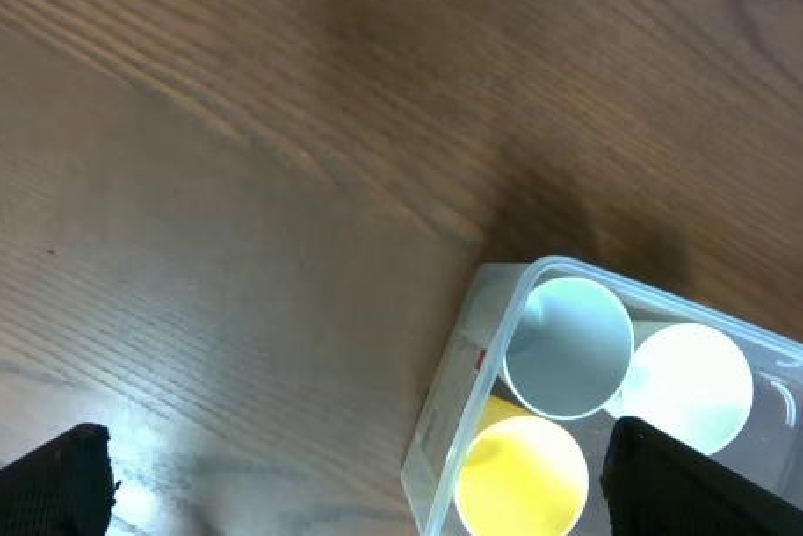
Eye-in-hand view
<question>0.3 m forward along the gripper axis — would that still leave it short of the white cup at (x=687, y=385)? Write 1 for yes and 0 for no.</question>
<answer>0</answer>
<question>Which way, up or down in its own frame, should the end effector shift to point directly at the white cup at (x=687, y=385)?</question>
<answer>down</answer>
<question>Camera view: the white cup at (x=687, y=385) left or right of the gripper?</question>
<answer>right</answer>
